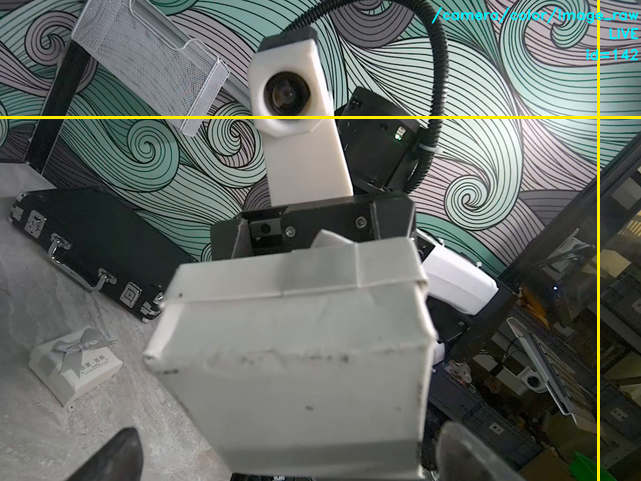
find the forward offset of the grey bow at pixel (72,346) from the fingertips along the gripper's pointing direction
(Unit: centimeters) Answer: 24.7 cm
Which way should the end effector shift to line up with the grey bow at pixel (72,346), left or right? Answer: left
